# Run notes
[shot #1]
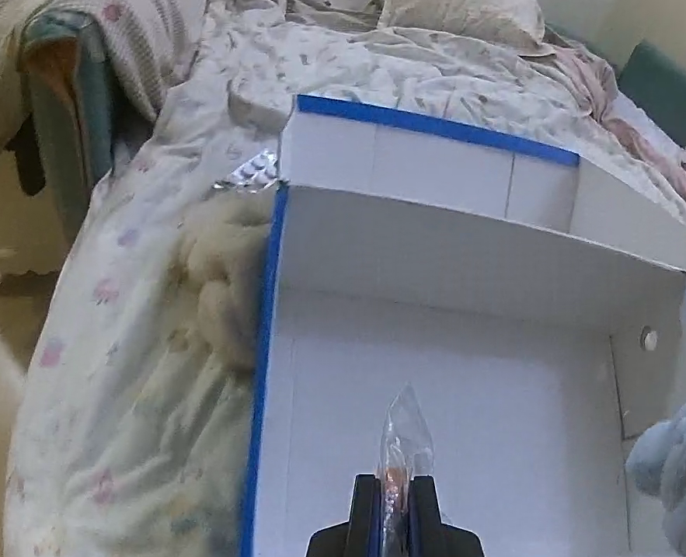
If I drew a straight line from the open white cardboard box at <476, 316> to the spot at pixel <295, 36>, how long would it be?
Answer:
797 mm
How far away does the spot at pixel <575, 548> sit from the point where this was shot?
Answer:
311 mm
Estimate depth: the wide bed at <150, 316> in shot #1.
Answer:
382 mm
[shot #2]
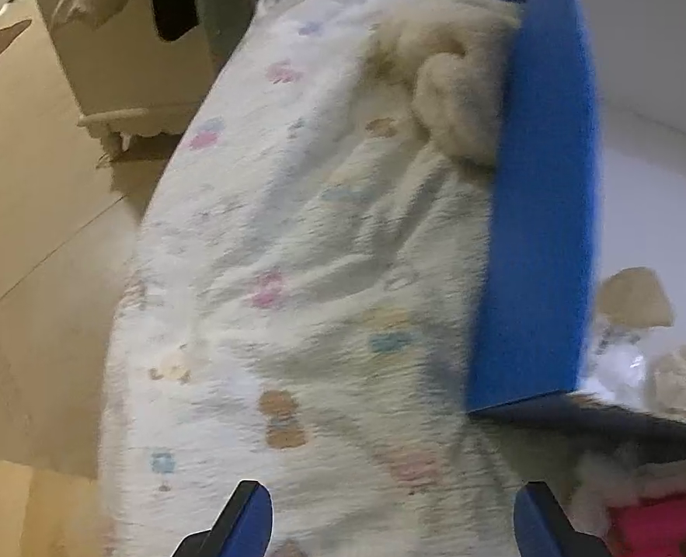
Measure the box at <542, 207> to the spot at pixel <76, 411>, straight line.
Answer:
806 mm
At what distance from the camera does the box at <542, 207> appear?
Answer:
162 mm
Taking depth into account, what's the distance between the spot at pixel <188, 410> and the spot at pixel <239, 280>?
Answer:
74 mm
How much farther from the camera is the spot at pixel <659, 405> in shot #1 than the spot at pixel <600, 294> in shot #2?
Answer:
122 mm
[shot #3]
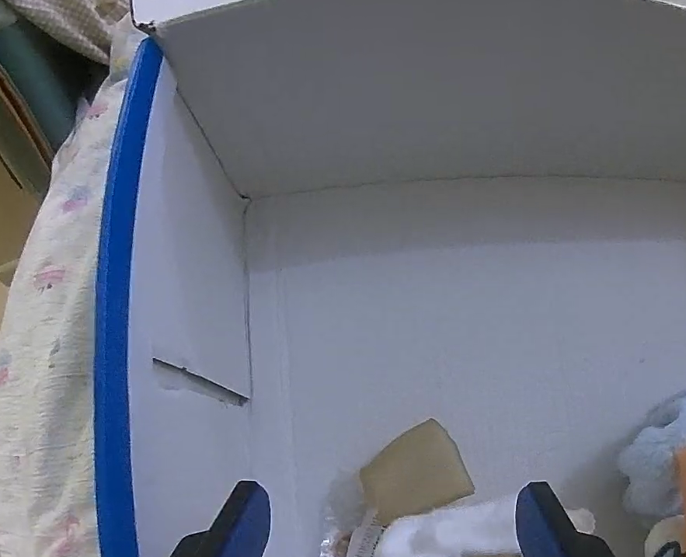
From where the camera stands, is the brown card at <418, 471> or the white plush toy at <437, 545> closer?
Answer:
The white plush toy
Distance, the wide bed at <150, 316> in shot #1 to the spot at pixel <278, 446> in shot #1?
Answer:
158 mm
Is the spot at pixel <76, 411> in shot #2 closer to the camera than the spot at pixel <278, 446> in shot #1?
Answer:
No
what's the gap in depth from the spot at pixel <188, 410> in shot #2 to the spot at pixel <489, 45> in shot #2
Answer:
53 mm
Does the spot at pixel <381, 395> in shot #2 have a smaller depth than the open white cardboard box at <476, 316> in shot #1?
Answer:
Yes
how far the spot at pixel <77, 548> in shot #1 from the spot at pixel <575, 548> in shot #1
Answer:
382 mm
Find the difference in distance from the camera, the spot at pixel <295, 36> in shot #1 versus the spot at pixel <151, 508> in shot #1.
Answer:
651 mm
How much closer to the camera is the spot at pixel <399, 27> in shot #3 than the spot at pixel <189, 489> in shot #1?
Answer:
145 mm
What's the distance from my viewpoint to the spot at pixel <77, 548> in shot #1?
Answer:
248 mm
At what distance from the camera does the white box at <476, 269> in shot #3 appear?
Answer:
224 mm
